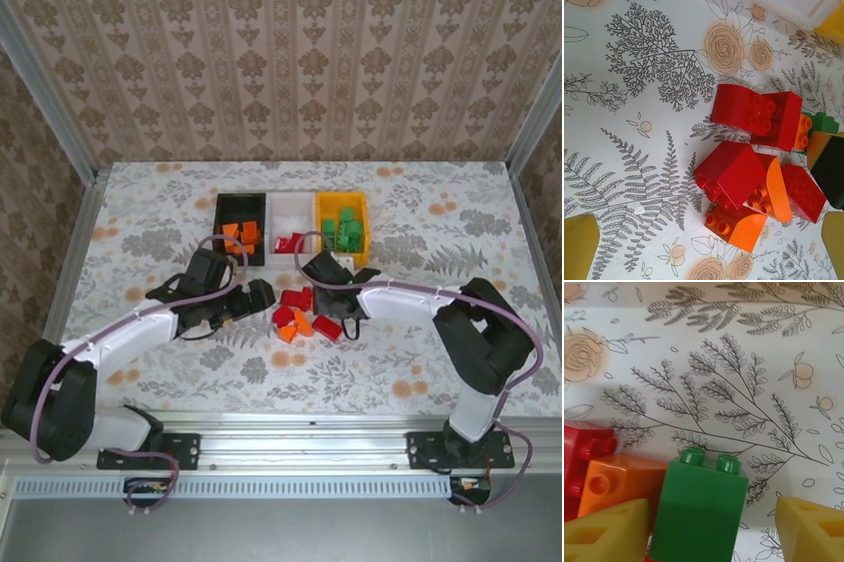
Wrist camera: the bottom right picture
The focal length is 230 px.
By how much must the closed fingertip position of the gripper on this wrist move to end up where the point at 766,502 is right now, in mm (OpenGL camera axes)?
(28, -6, -22)

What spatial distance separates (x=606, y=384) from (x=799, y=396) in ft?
0.335

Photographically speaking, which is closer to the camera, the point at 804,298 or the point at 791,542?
the point at 791,542

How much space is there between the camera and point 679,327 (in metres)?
0.121

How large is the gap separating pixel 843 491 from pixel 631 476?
103 mm

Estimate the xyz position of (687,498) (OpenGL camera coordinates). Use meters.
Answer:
(-0.006, -0.029, -0.086)

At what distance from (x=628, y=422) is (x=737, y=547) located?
86 millimetres

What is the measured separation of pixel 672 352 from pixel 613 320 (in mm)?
37

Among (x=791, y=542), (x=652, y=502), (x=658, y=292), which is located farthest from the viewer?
(x=658, y=292)

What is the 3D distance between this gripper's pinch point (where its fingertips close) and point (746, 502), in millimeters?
29

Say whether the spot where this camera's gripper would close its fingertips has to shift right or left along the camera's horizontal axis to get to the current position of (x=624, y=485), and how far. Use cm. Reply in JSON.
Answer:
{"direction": "left", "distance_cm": 3.5}

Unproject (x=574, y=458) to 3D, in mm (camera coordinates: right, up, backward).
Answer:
(-51, -15, -91)

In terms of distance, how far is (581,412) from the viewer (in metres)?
0.123

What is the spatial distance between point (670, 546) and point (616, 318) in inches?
4.51

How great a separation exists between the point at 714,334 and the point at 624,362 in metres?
0.050

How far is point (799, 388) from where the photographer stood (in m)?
0.116

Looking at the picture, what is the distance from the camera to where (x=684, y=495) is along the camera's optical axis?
8.6cm

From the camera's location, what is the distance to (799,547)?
7.0 centimetres

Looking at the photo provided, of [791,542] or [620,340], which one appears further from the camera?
[620,340]

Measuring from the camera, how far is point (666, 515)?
3.40 inches

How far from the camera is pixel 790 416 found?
0.116 meters

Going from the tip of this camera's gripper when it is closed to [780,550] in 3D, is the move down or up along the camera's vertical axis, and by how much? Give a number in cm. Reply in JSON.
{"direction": "down", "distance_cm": 3.0}

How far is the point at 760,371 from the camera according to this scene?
118 millimetres

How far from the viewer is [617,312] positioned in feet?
0.405

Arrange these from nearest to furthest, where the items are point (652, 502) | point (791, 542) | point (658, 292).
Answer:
point (791, 542), point (652, 502), point (658, 292)

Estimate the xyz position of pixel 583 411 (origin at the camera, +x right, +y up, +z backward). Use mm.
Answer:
(-64, 5, -123)

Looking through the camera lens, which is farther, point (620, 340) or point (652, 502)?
point (620, 340)
